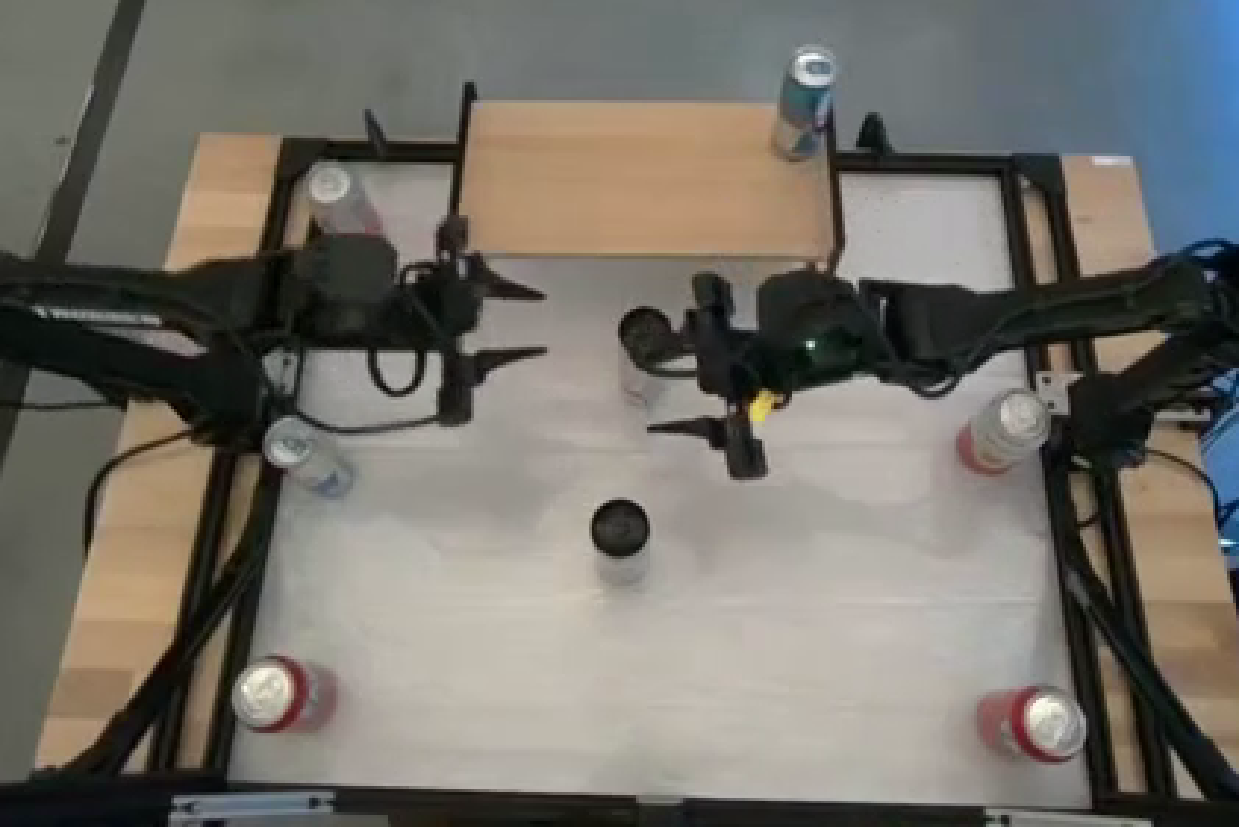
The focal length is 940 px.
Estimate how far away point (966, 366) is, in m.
0.74
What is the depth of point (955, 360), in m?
0.73
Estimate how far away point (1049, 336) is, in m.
0.71
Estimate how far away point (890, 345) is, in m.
0.75
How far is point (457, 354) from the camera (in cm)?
80.5
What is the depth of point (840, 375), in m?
0.77
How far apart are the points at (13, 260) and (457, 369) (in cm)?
34.4
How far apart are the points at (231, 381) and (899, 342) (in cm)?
63.3
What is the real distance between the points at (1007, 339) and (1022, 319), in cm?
1.9
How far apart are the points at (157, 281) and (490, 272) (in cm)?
26.2
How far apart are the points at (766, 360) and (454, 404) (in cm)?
26.2
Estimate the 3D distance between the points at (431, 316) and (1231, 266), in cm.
61.7
